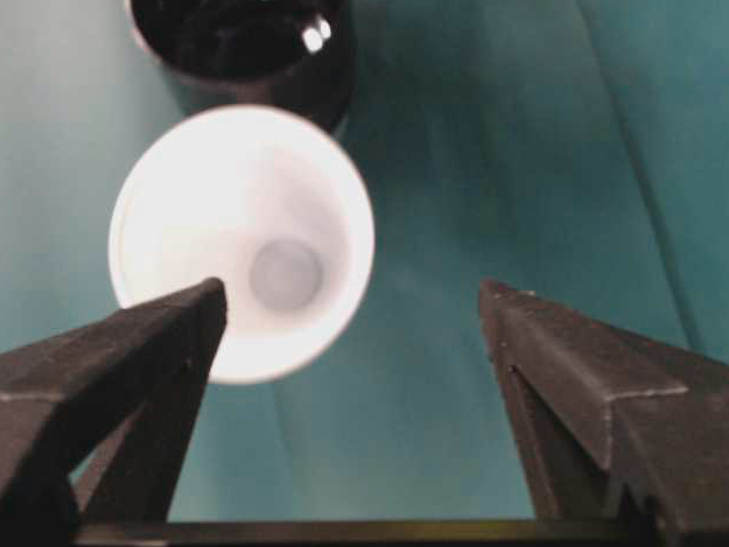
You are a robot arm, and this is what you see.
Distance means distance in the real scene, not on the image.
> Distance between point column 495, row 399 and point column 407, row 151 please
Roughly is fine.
around 10 cm
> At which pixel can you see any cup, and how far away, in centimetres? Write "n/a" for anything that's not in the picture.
column 240, row 244, 29 cm
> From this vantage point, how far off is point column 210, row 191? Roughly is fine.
around 26 cm
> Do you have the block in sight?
no
